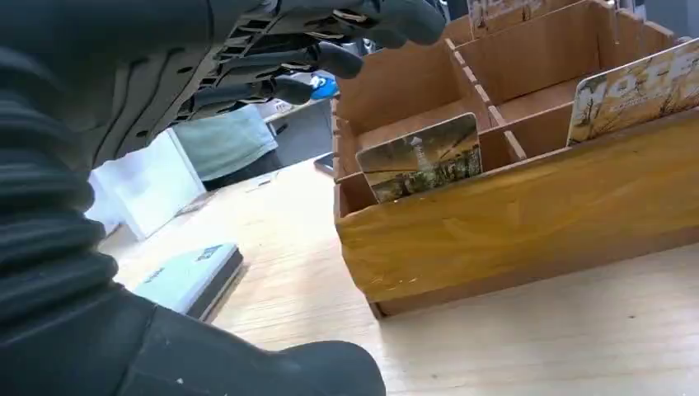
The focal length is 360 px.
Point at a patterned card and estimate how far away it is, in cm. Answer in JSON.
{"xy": [428, 158], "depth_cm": 16.1}
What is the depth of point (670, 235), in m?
0.17
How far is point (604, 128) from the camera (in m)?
0.16
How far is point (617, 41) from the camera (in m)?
0.23
